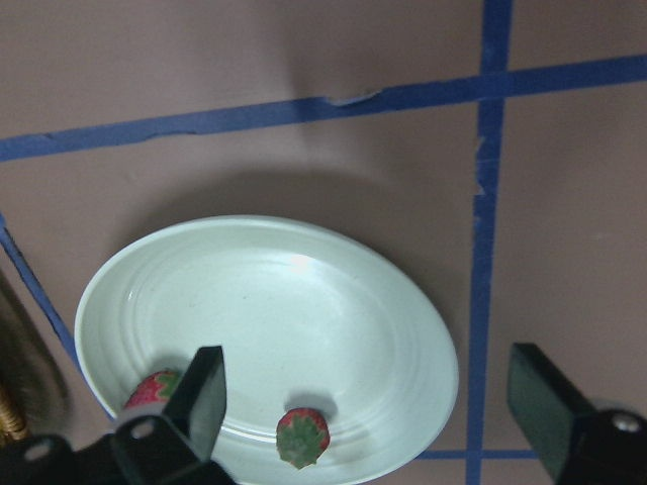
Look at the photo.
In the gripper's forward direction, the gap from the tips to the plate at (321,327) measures 8.2 centimeters.
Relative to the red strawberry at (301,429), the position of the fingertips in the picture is higher.
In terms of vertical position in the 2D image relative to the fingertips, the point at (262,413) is further down.
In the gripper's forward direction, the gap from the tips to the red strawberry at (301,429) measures 9.2 centimeters.
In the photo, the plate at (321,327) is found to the left of the gripper.
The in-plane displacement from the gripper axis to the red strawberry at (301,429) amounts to 3.0 centimeters left and 9.0 centimeters down.
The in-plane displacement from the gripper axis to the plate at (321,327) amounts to 1.8 centimeters left and 2.3 centimeters down.
